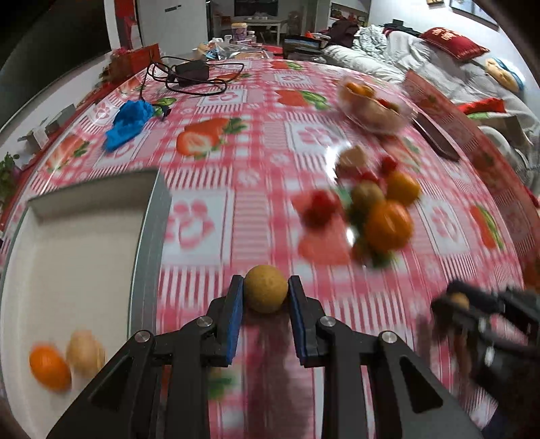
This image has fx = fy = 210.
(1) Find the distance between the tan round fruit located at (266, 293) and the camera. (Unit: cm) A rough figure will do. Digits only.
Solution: 10
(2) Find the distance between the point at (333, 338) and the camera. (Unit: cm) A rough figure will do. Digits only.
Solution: 6
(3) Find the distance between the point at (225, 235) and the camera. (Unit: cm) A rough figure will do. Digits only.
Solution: 14
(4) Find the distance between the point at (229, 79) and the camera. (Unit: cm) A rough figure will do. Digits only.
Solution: 33
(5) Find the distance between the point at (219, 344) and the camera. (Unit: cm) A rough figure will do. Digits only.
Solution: 7
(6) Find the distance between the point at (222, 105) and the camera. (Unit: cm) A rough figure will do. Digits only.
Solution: 25
